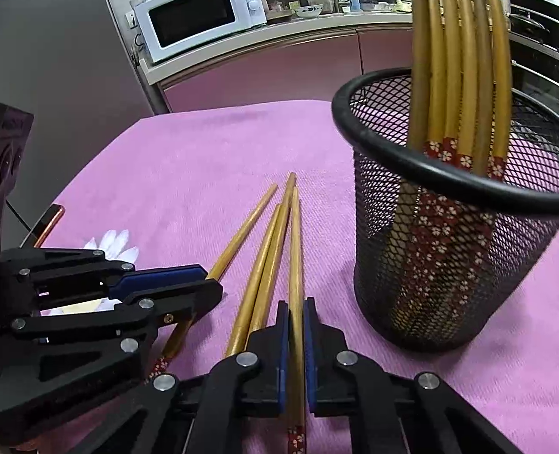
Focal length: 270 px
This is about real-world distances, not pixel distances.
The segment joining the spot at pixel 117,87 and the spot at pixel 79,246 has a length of 46.1 centimeters.
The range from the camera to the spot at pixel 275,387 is 6.5 centimeters.
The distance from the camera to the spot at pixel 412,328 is 8.6 centimeters.
